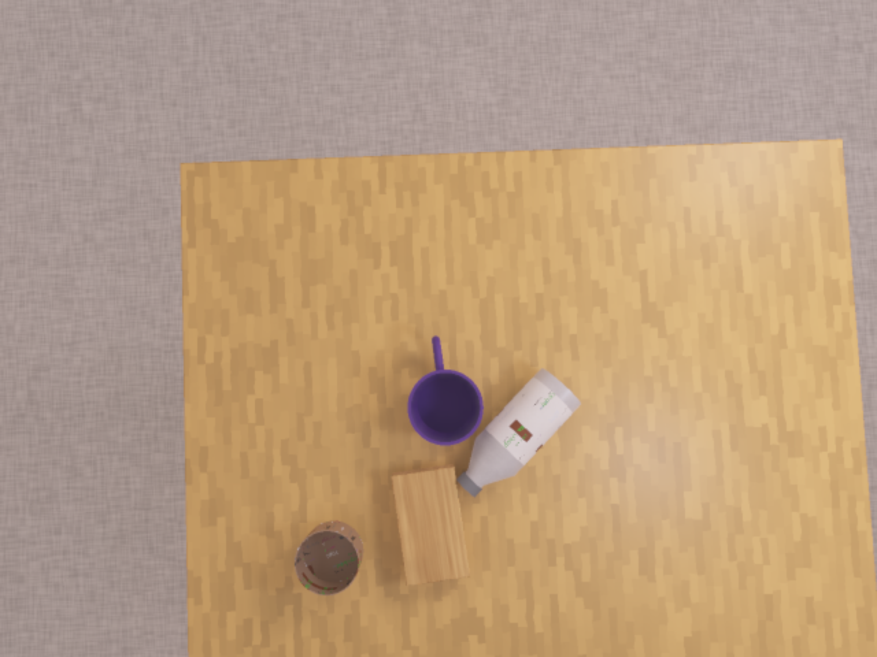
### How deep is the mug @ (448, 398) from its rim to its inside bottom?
0.067m

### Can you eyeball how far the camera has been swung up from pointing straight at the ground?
4 degrees

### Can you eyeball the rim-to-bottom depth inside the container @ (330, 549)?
0.051m

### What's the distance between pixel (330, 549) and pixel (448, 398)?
0.230m

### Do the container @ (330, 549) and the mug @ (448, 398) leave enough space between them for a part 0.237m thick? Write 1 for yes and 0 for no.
0

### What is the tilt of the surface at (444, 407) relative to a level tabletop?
0 degrees

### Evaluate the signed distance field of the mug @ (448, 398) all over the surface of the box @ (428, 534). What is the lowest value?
0.030m

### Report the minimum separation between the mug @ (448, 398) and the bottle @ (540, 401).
0.011m

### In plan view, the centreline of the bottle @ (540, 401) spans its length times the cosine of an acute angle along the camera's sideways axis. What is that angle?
47 degrees

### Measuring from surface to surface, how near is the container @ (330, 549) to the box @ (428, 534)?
0.048m

